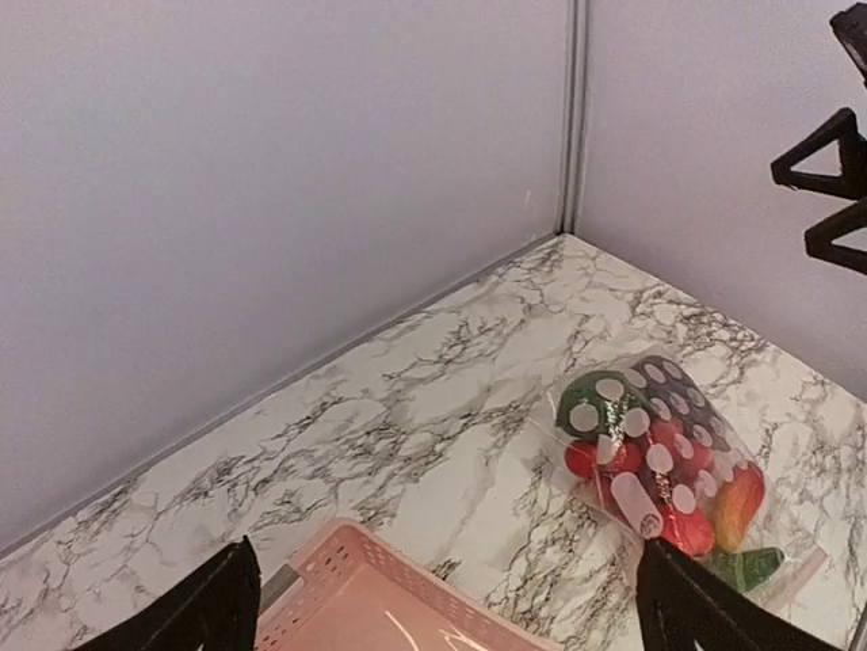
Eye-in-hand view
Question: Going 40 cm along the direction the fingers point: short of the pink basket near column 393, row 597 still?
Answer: No.

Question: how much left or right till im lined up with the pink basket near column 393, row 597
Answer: Left 0.045 m.

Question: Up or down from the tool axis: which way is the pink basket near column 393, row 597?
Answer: Down.

